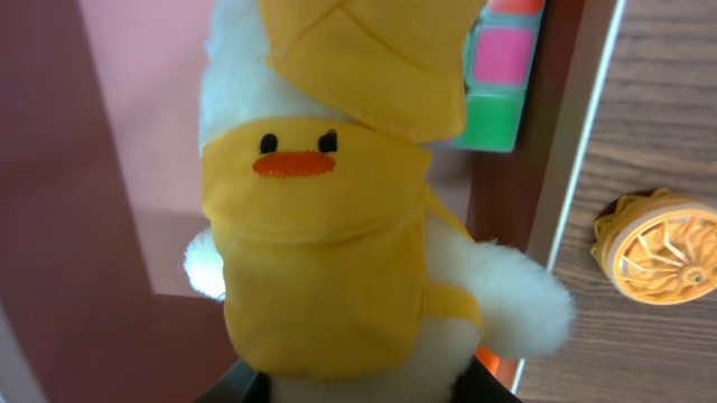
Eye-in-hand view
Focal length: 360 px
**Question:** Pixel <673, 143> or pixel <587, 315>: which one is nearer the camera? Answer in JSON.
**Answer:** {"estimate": "pixel <673, 143>"}

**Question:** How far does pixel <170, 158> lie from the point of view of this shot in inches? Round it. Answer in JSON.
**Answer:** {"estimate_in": 8}

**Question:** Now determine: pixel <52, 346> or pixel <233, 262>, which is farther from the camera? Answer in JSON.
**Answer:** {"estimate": "pixel <52, 346>"}

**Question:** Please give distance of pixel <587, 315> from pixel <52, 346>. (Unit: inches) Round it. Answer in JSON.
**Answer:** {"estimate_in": 10}

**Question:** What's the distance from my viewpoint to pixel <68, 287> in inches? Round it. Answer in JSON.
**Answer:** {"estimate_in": 6}

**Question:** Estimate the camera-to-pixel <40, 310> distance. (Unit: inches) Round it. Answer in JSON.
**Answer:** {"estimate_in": 6}

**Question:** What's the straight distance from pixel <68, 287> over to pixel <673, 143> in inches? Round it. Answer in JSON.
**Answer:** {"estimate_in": 11}

